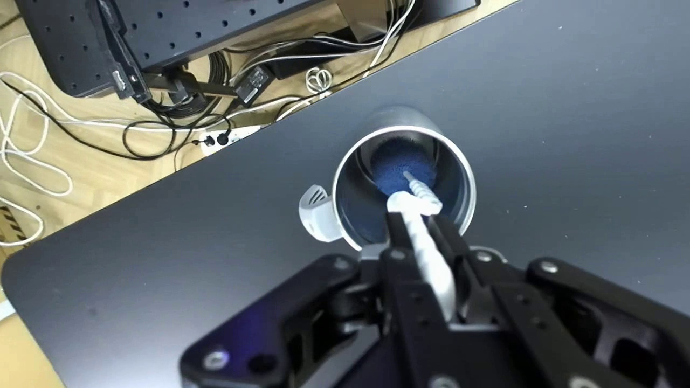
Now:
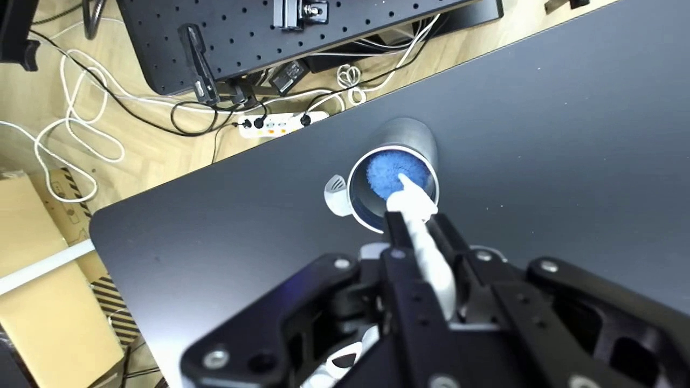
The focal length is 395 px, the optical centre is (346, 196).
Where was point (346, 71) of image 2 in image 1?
[315, 75]
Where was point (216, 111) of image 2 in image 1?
[174, 129]
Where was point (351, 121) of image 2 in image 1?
[328, 114]
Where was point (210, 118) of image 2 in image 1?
[168, 138]
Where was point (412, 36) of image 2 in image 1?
[384, 31]
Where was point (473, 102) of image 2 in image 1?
[481, 77]
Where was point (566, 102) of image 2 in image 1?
[598, 67]
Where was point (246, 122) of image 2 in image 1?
[208, 138]
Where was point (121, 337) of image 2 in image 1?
out of view
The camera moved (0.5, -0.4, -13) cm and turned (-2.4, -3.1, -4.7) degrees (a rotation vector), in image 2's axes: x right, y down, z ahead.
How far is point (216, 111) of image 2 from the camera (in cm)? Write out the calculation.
Same point in image 1: (174, 129)
Lens distortion: small
With the camera's turn undone = (174, 129) rotated by (2.4, 3.1, 4.7) degrees = (204, 101)
Parallax in x = 204 - 216 = -12 px
Pixels from centre = 204 - 346 = -142 px
Depth = (focal length * move right - pixels from centre * move ahead) / parallax = (395 * 0.5 - (-142) * (-13)) / (-12) = (197.5 - 1846) / (-12) = -1648.5 / (-12) = 137.4 cm
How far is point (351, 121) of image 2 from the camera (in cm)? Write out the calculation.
Same point in image 1: (328, 114)
Lens distortion: small
With the camera's turn undone = (328, 114) rotated by (2.4, 3.1, 4.7) degrees = (357, 96)
Parallax in y = 96 - 121 = -25 px
Pixels from centre = 96 - 196 = -100 px
Depth = (focal length * move down - pixels from centre * move ahead) / parallax = (395 * (-0.4) - (-100) * (-13)) / (-25) = (-158 - 1300) / (-25) = -1458 / (-25) = 58.3 cm
